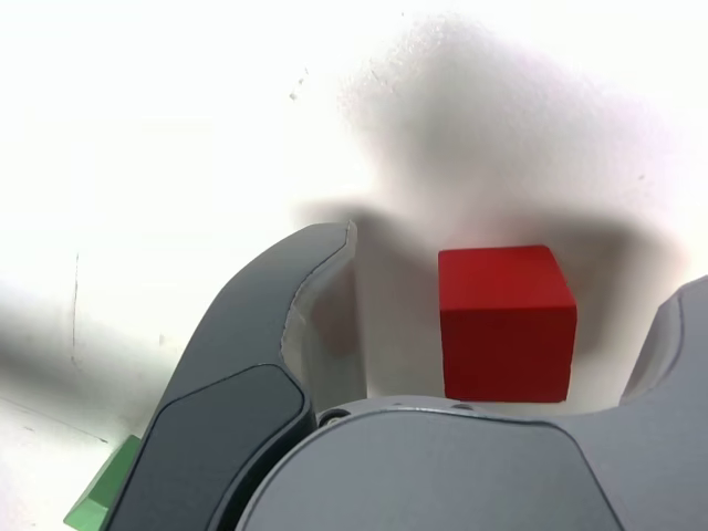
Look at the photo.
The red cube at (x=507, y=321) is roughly 4.0 centimetres across.
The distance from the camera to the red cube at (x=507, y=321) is 13.0 centimetres.
